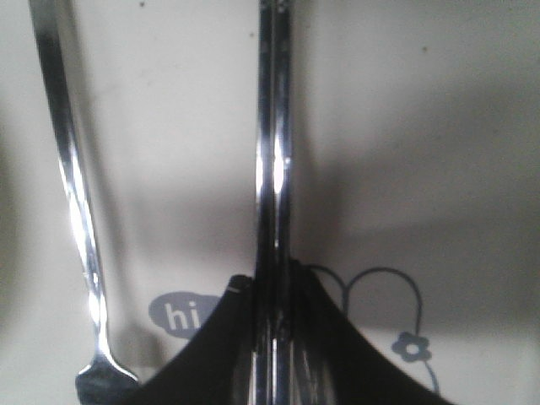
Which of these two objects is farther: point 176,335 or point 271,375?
point 176,335

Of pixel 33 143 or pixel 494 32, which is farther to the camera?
pixel 33 143

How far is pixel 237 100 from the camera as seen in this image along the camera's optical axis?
4.74 inches

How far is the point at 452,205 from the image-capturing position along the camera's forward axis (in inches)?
4.71

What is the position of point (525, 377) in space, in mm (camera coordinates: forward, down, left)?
(129, 57, -80)

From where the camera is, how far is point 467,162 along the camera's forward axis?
0.380ft

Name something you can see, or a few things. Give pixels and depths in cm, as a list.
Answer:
- chopsticks [274,152]: 12.0 cm
- fork handle [72,202]: 13.4 cm

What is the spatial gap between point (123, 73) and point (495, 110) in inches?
4.11

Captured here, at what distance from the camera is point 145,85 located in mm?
123

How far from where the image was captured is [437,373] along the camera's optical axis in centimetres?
13.4

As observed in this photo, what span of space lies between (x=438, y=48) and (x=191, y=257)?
95 millimetres

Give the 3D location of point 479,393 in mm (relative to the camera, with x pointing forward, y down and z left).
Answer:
(134, 64, -68)

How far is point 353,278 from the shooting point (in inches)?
5.13

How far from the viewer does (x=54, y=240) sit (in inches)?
5.58

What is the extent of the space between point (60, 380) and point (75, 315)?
0.102 ft

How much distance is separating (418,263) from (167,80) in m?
0.092

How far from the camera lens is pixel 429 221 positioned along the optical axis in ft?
0.399
